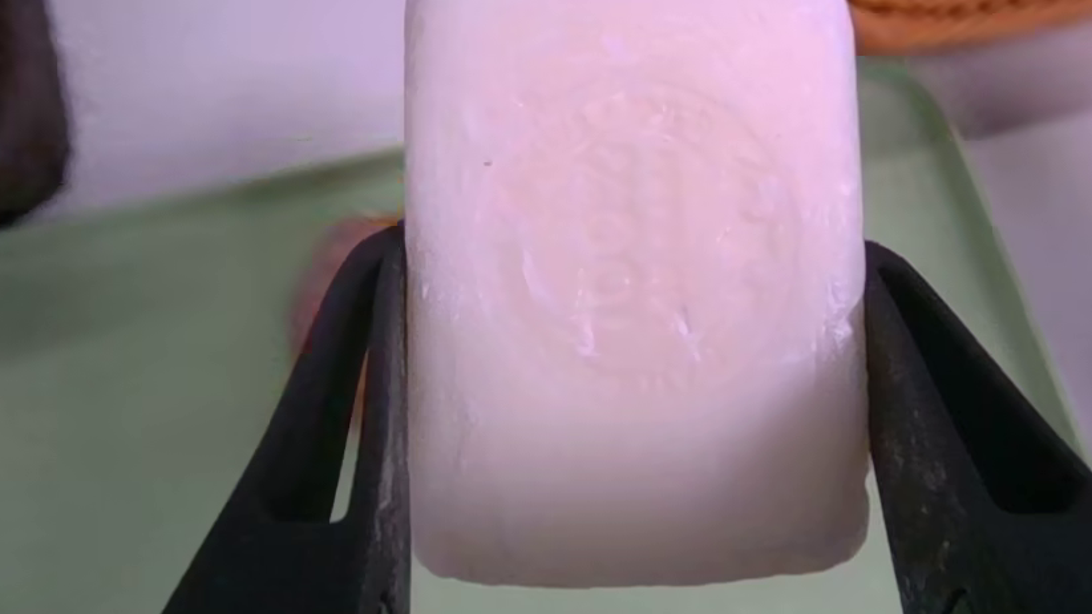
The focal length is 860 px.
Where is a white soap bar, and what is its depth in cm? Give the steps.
Position in the image: (635, 207)
Endpoints: (408, 259), (862, 252)
Apparent span = sqrt((862 - 408)^2 + (259 - 252)^2) = 454 px
Actual span ≈ 6.3 cm
Depth = focal length * actual span / apparent span = 860 * 6.3 / 454 = 11.9 cm
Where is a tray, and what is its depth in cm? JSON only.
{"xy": [85, 334], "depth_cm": 29.0}
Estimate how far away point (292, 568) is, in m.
0.080
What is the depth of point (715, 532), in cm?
11.5
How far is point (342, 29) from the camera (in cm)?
33.5
